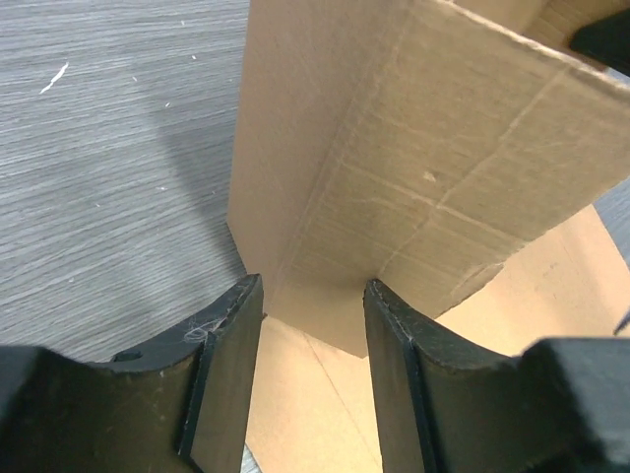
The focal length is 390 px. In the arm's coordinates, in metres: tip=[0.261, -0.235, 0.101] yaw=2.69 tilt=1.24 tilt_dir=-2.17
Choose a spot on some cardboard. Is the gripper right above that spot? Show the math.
Cardboard: pixel (416, 138)
Going straight down, the gripper lands at: (289, 292)
Gap right in the picture ~ -0.002 m
Gap up in the picture ~ 0.020 m
Picture right, in the arm's axes = (cos(yaw), sin(yaw)) = (cos(2.69), sin(2.69)) = (-0.900, 0.436)
Picture up, in the arm's axes = (-sin(yaw), cos(yaw)) = (-0.436, -0.900)
Move = gap right * picture right + gap up * picture up = -0.002 * (-0.900, 0.436) + 0.020 * (-0.436, -0.900) = (-0.007, -0.019) m
Target = tip + move = (0.261, -0.235) + (-0.007, -0.019) = (0.254, -0.254) m
Distance to move = sqrt((-0.007)**2 + (-0.019)**2) = 0.02025 m
Lined up (within 0.02 m)? 0.02025 >= 0.02, so no
